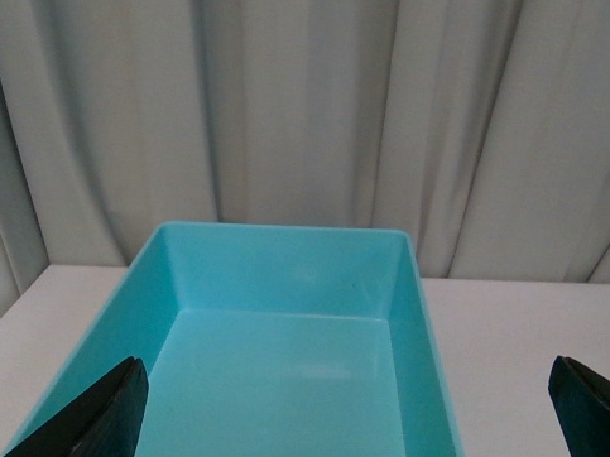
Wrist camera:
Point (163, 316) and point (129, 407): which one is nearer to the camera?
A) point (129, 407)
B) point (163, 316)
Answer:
A
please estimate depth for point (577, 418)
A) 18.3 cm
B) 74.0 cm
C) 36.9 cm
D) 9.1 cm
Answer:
D
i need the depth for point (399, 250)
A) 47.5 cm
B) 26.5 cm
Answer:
A
